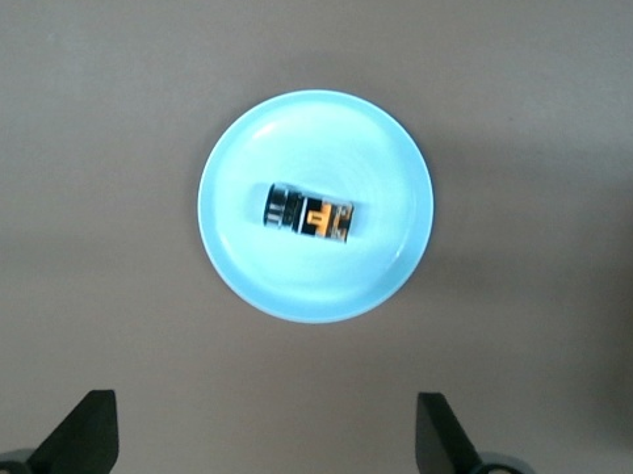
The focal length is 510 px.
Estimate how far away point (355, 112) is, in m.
0.391
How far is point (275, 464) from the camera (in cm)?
47.0
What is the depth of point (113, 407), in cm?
15.1
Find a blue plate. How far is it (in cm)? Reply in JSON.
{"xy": [325, 142], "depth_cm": 40.2}
